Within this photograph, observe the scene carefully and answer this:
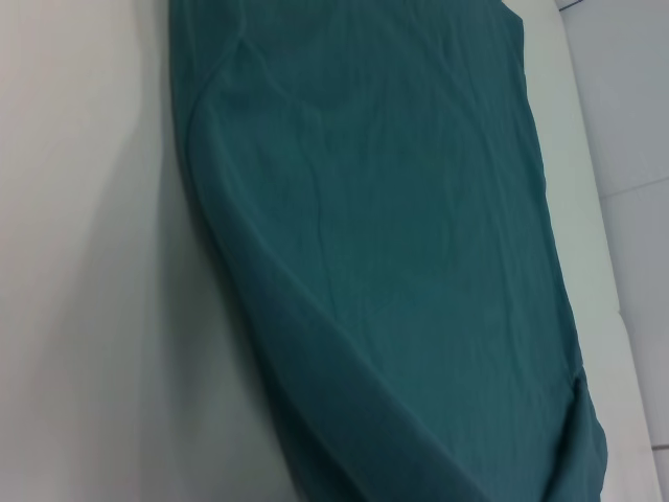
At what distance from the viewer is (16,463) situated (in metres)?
0.156

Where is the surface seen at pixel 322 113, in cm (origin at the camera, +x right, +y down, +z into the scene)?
(-0.3, -7.2, 32.3)

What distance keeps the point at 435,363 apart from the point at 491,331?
10.2 cm

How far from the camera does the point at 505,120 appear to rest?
624mm

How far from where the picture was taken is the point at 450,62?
52.8cm

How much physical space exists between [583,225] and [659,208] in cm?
17.6

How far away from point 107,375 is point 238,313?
6.2cm

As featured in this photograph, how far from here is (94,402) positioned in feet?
0.583

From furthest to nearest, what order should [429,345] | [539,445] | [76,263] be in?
[539,445]
[429,345]
[76,263]

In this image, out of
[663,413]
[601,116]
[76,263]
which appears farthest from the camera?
[601,116]

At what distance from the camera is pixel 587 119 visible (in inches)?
40.81

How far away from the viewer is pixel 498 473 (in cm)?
39.1

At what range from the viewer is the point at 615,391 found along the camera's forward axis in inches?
28.80

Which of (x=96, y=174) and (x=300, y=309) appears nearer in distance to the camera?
(x=96, y=174)

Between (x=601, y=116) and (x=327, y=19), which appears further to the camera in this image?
(x=601, y=116)

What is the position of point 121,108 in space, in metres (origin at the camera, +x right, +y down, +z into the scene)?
(-0.069, -0.049, 0.214)

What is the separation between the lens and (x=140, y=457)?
185mm

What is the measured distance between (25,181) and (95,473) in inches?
3.22

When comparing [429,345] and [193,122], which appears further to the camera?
[429,345]

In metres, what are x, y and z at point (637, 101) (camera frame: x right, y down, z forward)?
(0.479, -0.237, 0.996)

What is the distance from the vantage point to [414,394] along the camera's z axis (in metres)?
0.328

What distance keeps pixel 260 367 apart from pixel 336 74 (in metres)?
0.181

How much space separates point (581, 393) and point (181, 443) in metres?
0.444
